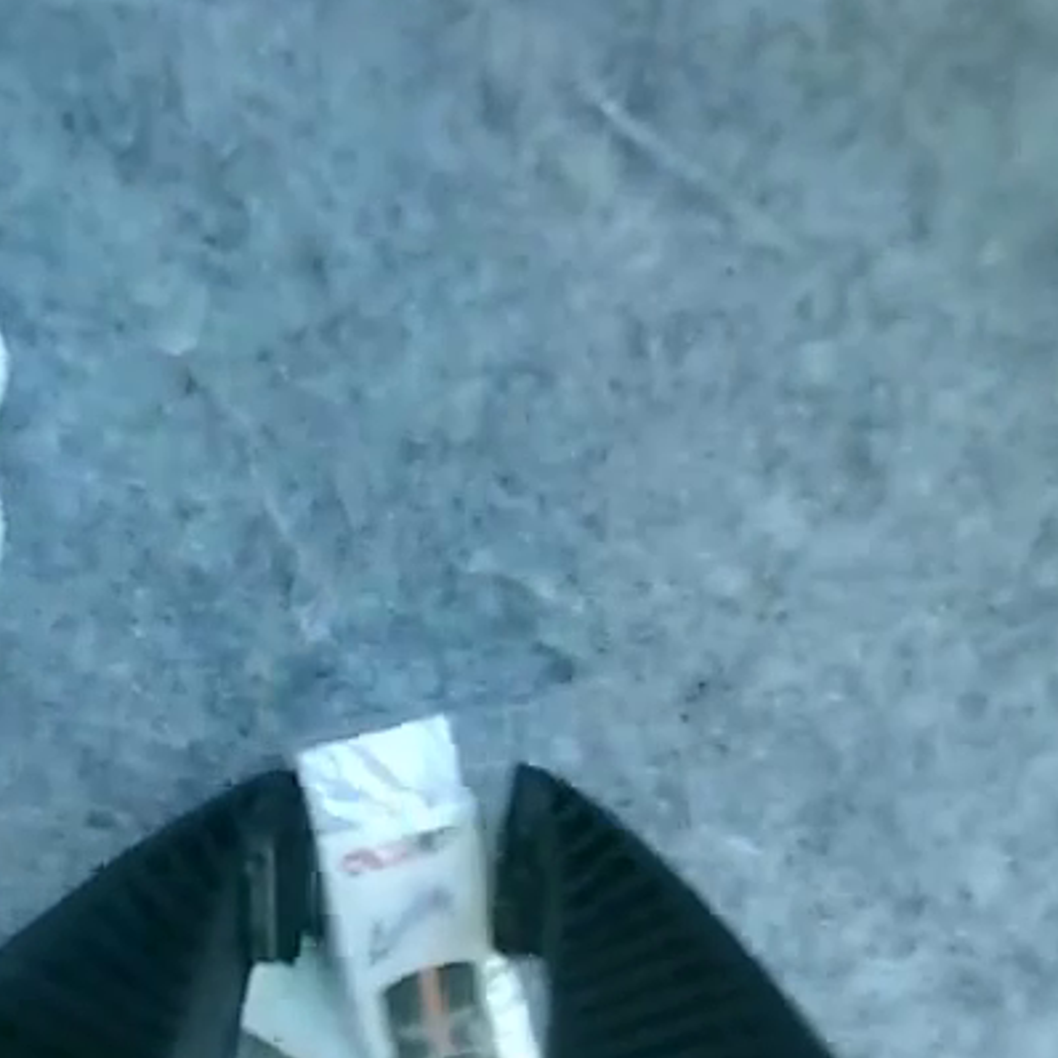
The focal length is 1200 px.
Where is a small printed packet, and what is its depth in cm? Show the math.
Location: (439, 1000)
Edges: (348, 997), (497, 959)
Apparent size = √((497 - 348)² + (997 - 959)²) = 154 px
Real size ≈ 1.6 cm
Distance = focal length · real size / apparent size = 1200 · 1.6 / 154 = 12.5 cm
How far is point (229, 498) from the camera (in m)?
0.125
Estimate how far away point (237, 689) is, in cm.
13.1
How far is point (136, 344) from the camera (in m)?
0.121
